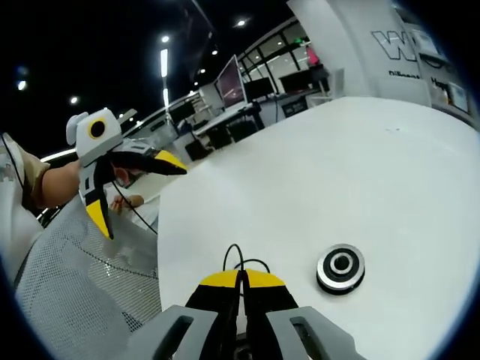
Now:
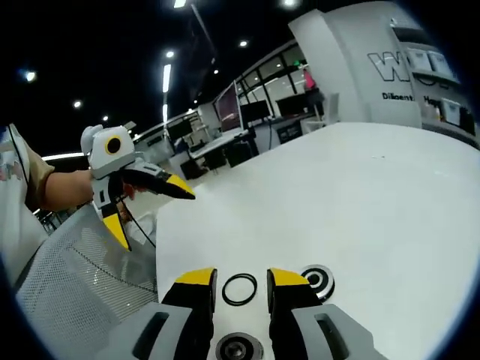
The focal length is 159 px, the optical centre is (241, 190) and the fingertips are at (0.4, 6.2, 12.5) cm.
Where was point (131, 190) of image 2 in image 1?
[124, 174]
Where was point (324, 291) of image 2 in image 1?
[354, 278]
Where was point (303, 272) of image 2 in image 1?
[328, 254]
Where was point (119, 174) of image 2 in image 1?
[108, 158]
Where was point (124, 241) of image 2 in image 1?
[104, 228]
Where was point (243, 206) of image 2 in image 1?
[250, 180]
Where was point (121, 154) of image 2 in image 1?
[106, 137]
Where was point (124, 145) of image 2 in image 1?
[108, 128]
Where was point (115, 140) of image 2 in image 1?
[99, 123]
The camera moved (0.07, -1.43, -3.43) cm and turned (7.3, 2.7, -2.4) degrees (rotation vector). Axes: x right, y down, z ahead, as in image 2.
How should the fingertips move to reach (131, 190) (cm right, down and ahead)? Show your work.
Same point in image 1: (124, 174)
Lens distortion: too large to triangulate
Estimated depth ≈ 23.7 cm
Right of the camera ≈ -19.9 cm
Down from the camera ≈ 0.0 cm
Offset = (right, down, depth) − fingertips = (-19.9, 0.0, 23.7) − (0.4, 6.2, 12.5) = (-20.3, -6.2, 11.2) cm
Is that point where the fingertips would close? no
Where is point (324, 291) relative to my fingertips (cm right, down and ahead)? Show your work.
Same point in image 1: (354, 278)
Lens distortion: too large to triangulate
Estimated depth ≈ 11.3 cm
Right of the camera ≈ 7.7 cm
Down from the camera ≈ 9.4 cm
Offset = (right, down, depth) − fingertips = (7.7, 9.4, 11.3) − (0.4, 6.2, 12.5) = (7.3, 3.2, -1.2) cm
Is that point where the fingertips would close? no
